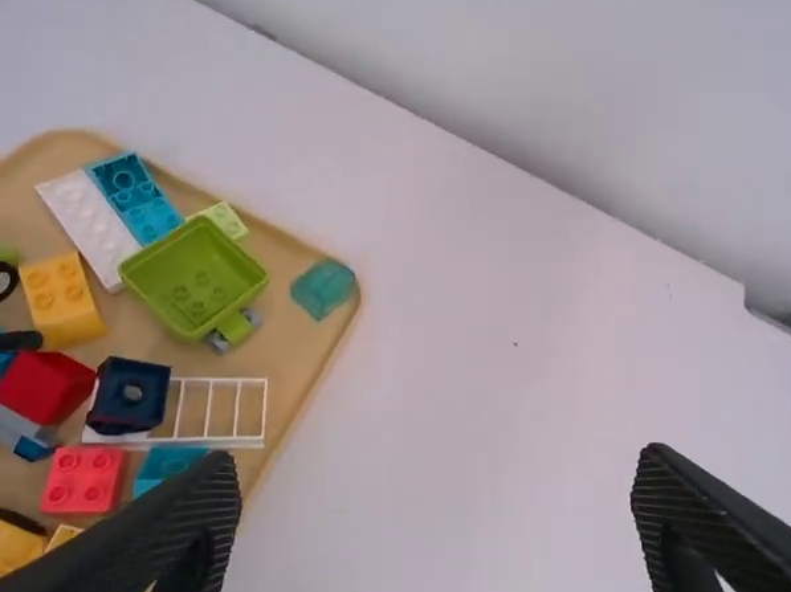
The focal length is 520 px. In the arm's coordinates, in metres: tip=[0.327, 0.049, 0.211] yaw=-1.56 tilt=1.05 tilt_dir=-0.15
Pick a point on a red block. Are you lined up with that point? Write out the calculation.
Red block: at (84, 480)
Spot straight below the gripper: (323, 574)
Gap right in the image: about -0.132 m
Gap up in the image: about 0.040 m
Image right, in the arm's axes = (cos(yaw), sin(yaw)) = (cos(-1.56), sin(-1.56)) = (0.011, -1.000)
Image up, in the arm's axes = (-sin(yaw), cos(yaw)) = (1.000, 0.011)
Move = gap right * image right + gap up * image up = -0.132 * (0.011, -1.000) + 0.040 * (1.000, 0.011) = (0.039, 0.132) m
Target = tip + move = (0.327, 0.049) + (0.039, 0.132) = (0.366, 0.181) m
Distance to move = sqrt(0.039^2 + 0.132^2) = 0.138 m
Lined up (within 0.02 m)? 0.138 >= 0.02, so no
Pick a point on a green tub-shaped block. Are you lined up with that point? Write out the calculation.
Green tub-shaped block: at (194, 280)
Spot straight below the gripper: (323, 574)
Gap right in the image: about -0.105 m
Gap up in the image: about 0.165 m
Image right, in the arm's axes = (cos(yaw), sin(yaw)) = (cos(-1.56), sin(-1.56)) = (0.011, -1.000)
Image up, in the arm's axes = (-sin(yaw), cos(yaw)) = (1.000, 0.011)
Move = gap right * image right + gap up * image up = -0.105 * (0.011, -1.000) + 0.165 * (1.000, 0.011) = (0.164, 0.107) m
Target = tip + move = (0.327, 0.049) + (0.164, 0.107) = (0.491, 0.156) m
Distance to move = sqrt(0.164^2 + 0.107^2) = 0.196 m
Lined up (within 0.02 m)? 0.196 >= 0.02, so no
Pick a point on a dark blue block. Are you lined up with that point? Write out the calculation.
Dark blue block: at (127, 395)
Spot straight below the gripper: (323, 574)
Gap right in the image: about -0.116 m
Gap up in the image: about 0.078 m
Image right, in the arm's axes = (cos(yaw), sin(yaw)) = (cos(-1.56), sin(-1.56)) = (0.011, -1.000)
Image up, in the arm's axes = (-sin(yaw), cos(yaw)) = (1.000, 0.011)
Move = gap right * image right + gap up * image up = -0.116 * (0.011, -1.000) + 0.078 * (1.000, 0.011) = (0.077, 0.117) m
Target = tip + move = (0.327, 0.049) + (0.077, 0.117) = (0.404, 0.166) m
Distance to move = sqrt(0.077^2 + 0.117^2) = 0.140 m
Lined up (within 0.02 m)? 0.140 >= 0.02, so no
